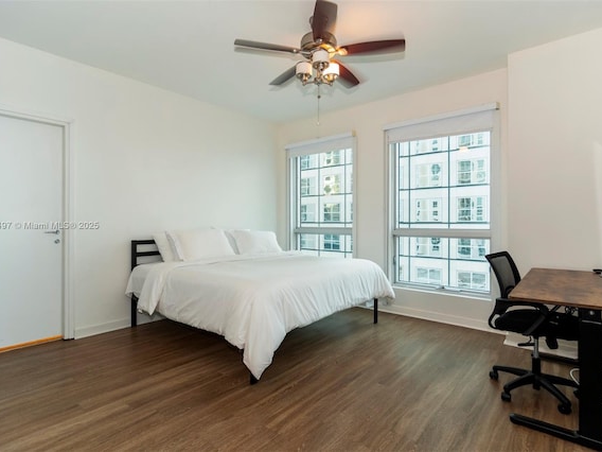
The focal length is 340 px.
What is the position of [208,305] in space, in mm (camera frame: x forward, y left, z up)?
(2694, 740, -631)

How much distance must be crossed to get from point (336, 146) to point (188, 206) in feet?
7.16

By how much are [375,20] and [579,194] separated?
2219mm

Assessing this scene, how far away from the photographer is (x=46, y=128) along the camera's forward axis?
10.6ft

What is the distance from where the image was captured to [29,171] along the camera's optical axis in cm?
313

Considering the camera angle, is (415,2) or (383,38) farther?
(383,38)

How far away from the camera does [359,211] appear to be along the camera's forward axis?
179 inches

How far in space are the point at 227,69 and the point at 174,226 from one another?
193 cm

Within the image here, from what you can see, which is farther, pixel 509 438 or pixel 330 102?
pixel 330 102

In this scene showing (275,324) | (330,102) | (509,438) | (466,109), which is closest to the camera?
(509,438)

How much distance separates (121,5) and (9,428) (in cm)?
281

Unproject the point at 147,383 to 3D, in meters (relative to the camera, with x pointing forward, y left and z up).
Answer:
(2.41, 1.09, -1.13)

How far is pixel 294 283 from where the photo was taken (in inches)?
105

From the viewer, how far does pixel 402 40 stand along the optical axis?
7.47ft

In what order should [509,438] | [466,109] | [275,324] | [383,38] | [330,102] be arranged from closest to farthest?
[509,438]
[275,324]
[383,38]
[466,109]
[330,102]

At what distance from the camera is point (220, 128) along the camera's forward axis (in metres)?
4.71

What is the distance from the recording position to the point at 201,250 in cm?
378

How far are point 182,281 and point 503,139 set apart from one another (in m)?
3.44

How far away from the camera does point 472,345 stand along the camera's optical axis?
3.12 m

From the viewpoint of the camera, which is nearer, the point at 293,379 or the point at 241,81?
the point at 293,379

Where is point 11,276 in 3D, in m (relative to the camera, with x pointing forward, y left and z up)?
(3.03, 2.60, -0.45)

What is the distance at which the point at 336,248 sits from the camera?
5.03 m

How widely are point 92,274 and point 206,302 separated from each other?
1.60m
